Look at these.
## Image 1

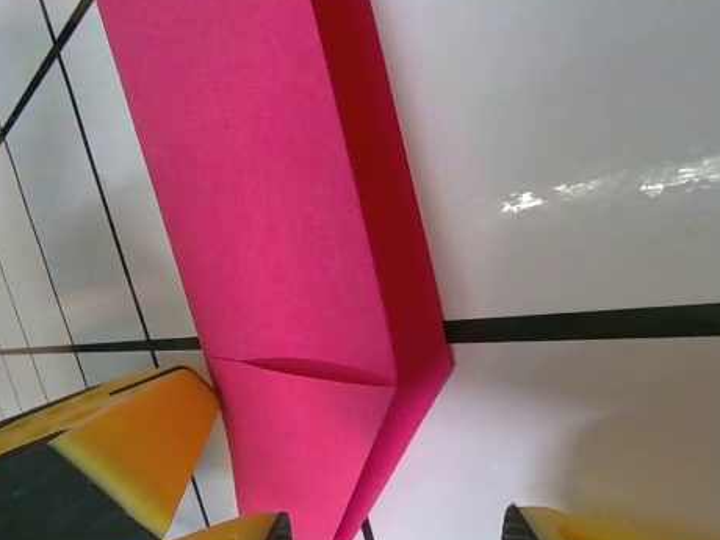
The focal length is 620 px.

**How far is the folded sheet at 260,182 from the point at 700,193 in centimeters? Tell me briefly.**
The distance is about 7.7 cm.

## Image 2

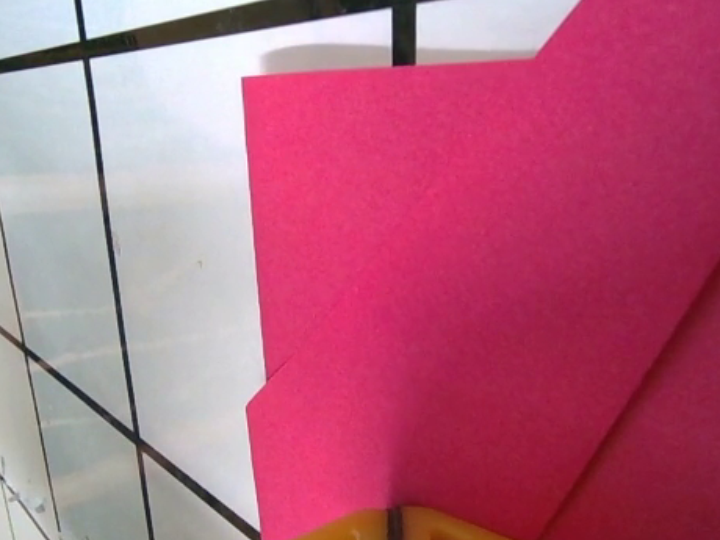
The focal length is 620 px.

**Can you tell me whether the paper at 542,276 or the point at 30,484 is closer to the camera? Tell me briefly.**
It looks like the paper at 542,276 is nearer.

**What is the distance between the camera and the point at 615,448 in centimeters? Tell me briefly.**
I'd estimate 6.5 cm.

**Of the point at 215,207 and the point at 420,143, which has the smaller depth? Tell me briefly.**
Should be the point at 420,143.

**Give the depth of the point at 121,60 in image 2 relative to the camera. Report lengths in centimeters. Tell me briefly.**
Around 13.3 cm.

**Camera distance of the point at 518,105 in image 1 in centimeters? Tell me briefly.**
It's roughly 8.4 cm from the lens.

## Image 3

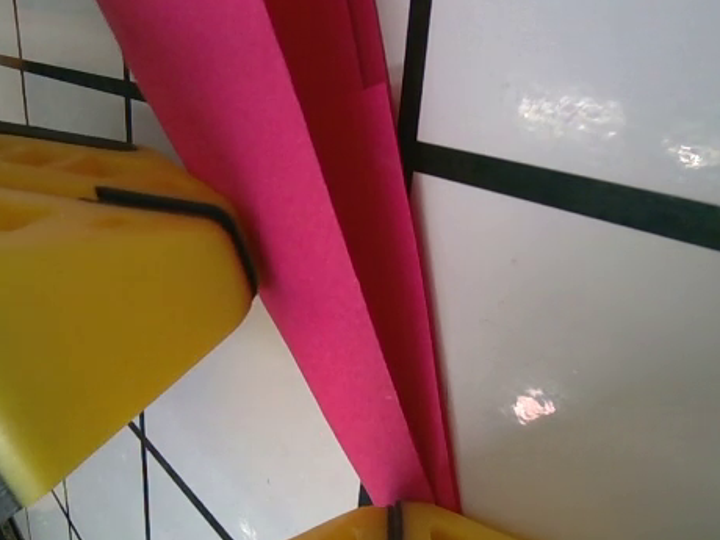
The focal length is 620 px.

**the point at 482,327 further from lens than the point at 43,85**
nope

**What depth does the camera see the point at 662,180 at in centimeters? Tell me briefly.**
Roughly 5.9 cm.

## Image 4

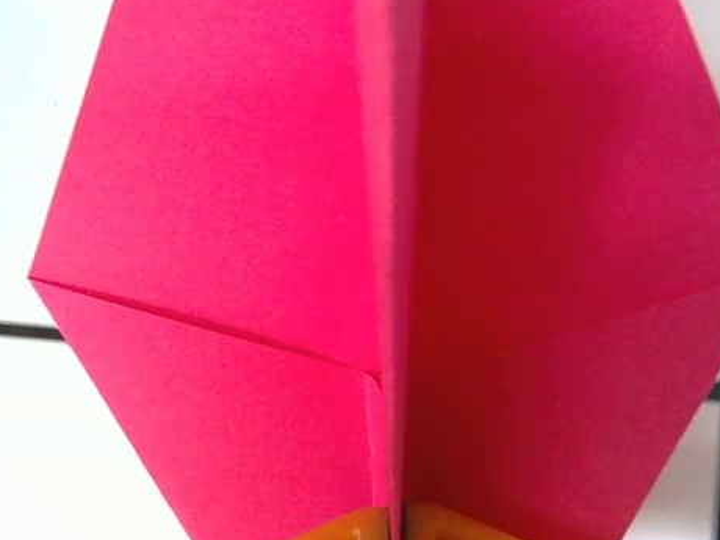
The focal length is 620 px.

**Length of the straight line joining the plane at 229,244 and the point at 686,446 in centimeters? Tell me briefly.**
Roughly 8.7 cm.

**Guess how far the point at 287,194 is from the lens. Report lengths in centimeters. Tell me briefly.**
10.3 cm, roughly.

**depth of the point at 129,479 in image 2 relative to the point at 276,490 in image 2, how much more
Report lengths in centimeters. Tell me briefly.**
6.6 cm behind.

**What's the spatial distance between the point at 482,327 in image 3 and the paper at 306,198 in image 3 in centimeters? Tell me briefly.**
My estimate is 2.8 cm.

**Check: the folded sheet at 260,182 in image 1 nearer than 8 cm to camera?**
nope

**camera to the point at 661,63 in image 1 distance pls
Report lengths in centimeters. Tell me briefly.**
Maybe 6.9 cm.

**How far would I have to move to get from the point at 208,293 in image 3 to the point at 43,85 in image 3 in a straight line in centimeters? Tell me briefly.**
Estimated: 16.4 cm.

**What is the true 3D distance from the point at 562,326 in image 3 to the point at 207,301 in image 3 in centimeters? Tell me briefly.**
About 4.7 cm, straight-line.

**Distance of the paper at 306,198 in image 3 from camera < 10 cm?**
yep

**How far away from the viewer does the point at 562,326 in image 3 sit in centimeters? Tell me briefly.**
6.9 cm or so.

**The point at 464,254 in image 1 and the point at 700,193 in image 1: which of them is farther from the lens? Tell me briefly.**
The point at 464,254 in image 1 is more distant.

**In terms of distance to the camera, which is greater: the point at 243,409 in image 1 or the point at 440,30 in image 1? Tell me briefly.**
I'd go with the point at 243,409 in image 1.

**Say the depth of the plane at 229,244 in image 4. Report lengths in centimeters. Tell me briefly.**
That's 10.3 cm.

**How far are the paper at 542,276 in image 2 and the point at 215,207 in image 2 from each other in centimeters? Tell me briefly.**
Around 6.9 cm, point to point.

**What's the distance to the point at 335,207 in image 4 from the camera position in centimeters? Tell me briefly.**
About 10.2 cm from the camera.

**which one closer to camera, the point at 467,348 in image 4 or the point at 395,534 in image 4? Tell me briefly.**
The point at 395,534 in image 4.

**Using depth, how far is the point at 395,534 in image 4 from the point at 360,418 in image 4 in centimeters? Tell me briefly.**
I'd say 2.6 cm.

